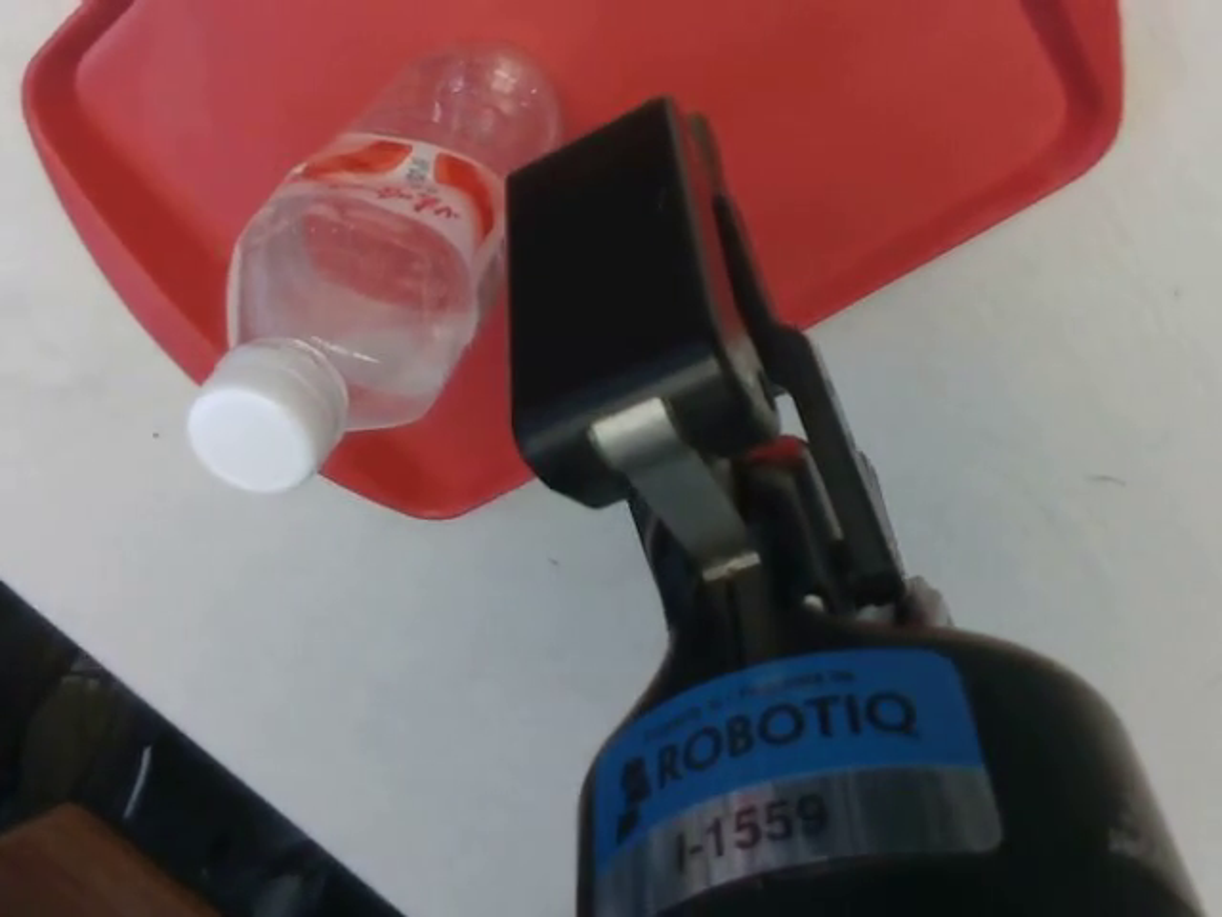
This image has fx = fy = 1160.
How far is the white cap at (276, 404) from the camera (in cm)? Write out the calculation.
Real size ~ 3.8 cm
Endpoints: (225, 481), (314, 348)
Size in pixels = sqrt((314 - 225)**2 + (481 - 348)**2) = 160 px
Depth = focal length * real size / size in pixels = 1160 * 3.8 / 160 = 27.6 cm
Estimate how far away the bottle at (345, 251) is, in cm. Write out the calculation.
Real size ~ 6.4 cm
Endpoints: (266, 204), (476, 329)
Size in pixels = sqrt((476 - 266)**2 + (329 - 204)**2) = 244 px
Depth = focal length * real size / size in pixels = 1160 * 6.4 / 244 = 30.4 cm
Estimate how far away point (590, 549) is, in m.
0.569
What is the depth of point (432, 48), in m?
0.435
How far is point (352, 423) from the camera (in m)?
0.306
